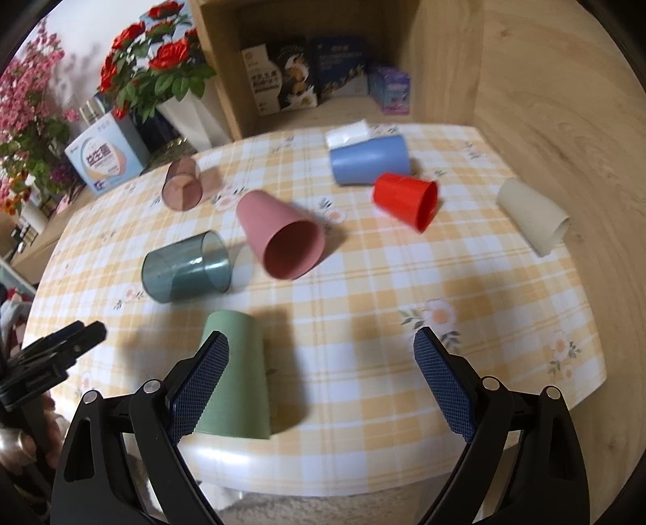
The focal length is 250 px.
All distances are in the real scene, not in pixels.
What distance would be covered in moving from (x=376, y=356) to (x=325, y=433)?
0.08 m

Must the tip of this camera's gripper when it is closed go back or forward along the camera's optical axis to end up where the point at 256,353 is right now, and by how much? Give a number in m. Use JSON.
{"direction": "forward", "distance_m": 0.064}

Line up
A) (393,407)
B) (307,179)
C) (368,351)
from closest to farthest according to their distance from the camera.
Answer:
(393,407)
(368,351)
(307,179)

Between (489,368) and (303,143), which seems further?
(303,143)

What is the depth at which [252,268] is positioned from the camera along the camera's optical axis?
11.28 inches

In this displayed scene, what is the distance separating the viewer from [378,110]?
554 millimetres

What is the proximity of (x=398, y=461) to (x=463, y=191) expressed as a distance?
1.170 ft

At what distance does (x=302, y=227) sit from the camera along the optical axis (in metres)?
0.27

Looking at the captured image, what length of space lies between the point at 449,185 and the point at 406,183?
127mm

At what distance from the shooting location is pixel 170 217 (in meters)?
0.37

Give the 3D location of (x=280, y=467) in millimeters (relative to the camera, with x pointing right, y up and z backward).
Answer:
(-34, -174, -166)

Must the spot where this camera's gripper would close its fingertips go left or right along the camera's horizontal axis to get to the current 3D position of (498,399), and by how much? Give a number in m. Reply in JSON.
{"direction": "right", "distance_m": 0.057}

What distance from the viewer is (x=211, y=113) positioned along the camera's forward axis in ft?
1.42

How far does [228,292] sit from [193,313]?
0.05m

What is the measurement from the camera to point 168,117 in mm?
418

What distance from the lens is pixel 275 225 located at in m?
0.22

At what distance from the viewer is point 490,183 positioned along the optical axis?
12.79 inches

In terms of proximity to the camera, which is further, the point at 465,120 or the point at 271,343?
the point at 465,120

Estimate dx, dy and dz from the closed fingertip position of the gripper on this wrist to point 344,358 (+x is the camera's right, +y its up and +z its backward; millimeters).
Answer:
(22, -46, -88)

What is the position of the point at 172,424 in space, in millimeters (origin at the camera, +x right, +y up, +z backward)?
(-46, -49, -57)

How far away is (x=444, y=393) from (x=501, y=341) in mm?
187

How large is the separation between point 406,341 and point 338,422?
0.317ft

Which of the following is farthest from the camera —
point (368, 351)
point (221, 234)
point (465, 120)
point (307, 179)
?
point (465, 120)

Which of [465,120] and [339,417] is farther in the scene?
[465,120]

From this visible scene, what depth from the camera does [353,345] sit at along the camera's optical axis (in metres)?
0.22

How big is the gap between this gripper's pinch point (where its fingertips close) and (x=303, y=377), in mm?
105

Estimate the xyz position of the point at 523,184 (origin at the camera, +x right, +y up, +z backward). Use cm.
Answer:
(27.9, 11.4, -24.1)
